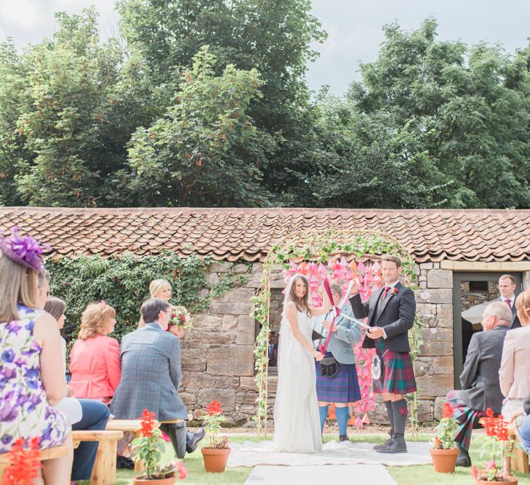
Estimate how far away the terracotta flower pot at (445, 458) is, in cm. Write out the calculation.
Endpoints: (429, 453), (458, 453)
Actual size: about 26.1 cm
Size in pixels = 458 - 429 = 29 px
Focal length: about 650 px
Depth = focal length * actual size / size in pixels = 650 * 26.1 / 29 = 585.0 cm
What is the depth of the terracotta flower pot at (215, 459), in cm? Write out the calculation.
Endpoints: (201, 451), (230, 451)
Actual size: about 27.4 cm
Size in pixels = 230 - 201 = 29 px
Depth = focal length * actual size / size in pixels = 650 * 27.4 / 29 = 614.1 cm
